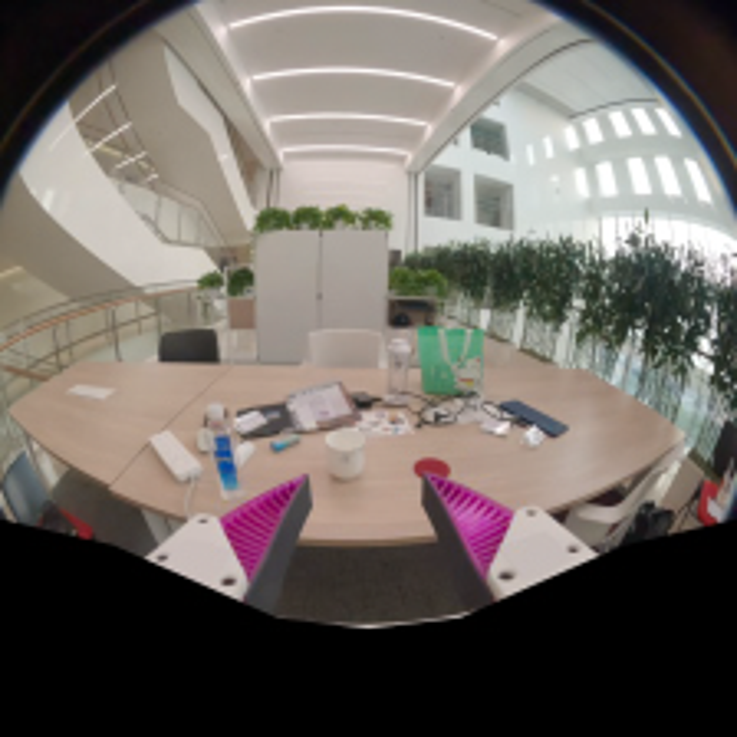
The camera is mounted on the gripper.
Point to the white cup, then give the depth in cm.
(x=347, y=452), 58.3 centimeters
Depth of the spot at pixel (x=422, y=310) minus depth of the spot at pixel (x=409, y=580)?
The spot at pixel (x=422, y=310) sits 231.5 centimeters further back.
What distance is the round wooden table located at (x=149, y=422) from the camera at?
It's about 74.6 centimeters away.
